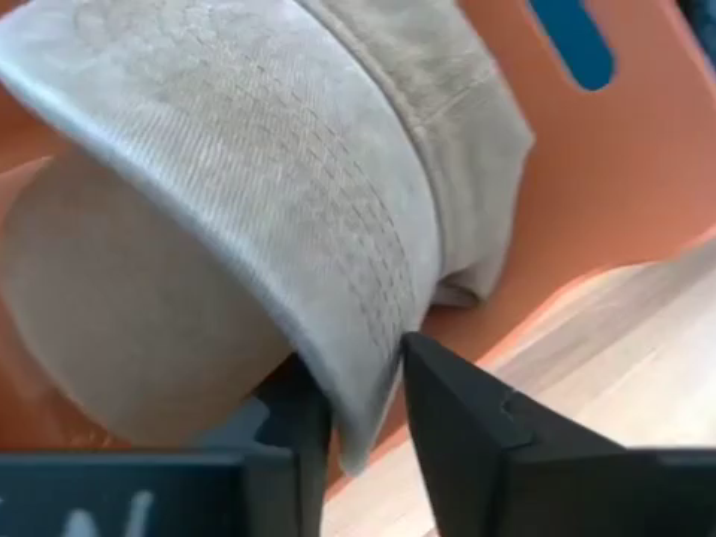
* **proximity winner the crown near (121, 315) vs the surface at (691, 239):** crown near (121, 315)
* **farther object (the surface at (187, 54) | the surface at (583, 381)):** surface at (583, 381)
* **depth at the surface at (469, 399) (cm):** 7
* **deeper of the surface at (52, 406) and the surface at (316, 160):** surface at (52, 406)
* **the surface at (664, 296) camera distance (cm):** 33
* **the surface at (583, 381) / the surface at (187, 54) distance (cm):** 28
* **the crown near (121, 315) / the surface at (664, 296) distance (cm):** 34
